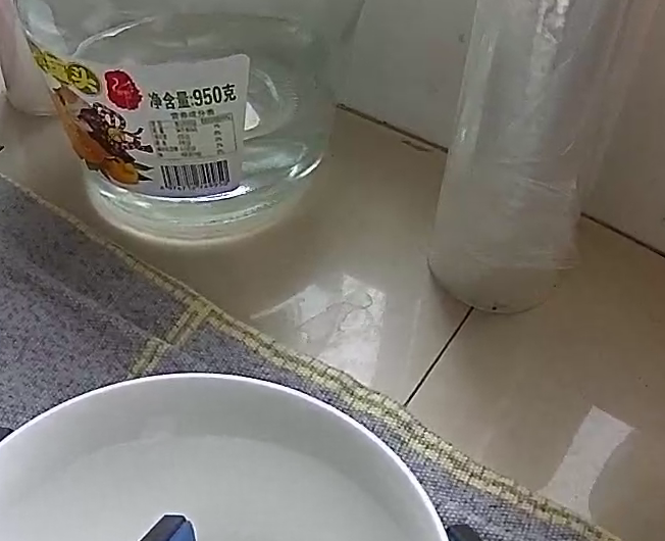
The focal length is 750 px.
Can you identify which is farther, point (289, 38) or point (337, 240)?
point (337, 240)

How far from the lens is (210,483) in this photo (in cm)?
14.9

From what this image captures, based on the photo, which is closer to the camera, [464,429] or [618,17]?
[618,17]

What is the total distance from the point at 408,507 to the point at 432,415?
9.4 cm

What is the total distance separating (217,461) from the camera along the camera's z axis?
149 mm

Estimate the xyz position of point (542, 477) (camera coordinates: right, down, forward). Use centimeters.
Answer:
(6.2, 5.9, 20.9)

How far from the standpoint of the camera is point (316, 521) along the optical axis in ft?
0.466

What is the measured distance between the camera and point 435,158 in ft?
0.997

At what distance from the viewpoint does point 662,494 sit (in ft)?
0.675

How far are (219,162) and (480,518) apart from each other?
0.134 metres

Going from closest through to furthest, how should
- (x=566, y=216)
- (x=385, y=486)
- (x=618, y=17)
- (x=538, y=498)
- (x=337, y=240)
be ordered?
1. (x=385, y=486)
2. (x=618, y=17)
3. (x=538, y=498)
4. (x=566, y=216)
5. (x=337, y=240)

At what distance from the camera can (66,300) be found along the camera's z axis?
24.1cm

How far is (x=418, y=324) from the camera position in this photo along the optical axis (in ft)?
0.805

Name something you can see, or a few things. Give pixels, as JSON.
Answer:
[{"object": "glass jar", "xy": [192, 68]}]

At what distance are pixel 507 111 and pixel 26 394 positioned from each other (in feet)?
0.541

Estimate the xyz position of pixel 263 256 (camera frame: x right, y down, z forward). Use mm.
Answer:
(-24, -5, 261)

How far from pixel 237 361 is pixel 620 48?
0.470 ft

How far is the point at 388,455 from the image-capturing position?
0.133 meters
